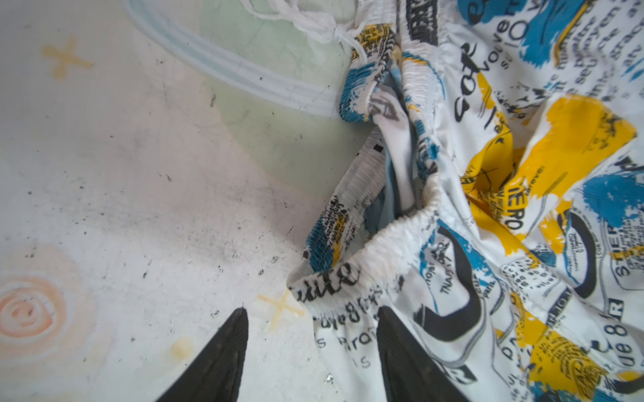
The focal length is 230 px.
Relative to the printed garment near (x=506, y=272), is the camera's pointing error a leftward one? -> Yes
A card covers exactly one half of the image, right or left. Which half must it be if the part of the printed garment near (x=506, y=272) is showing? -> Left
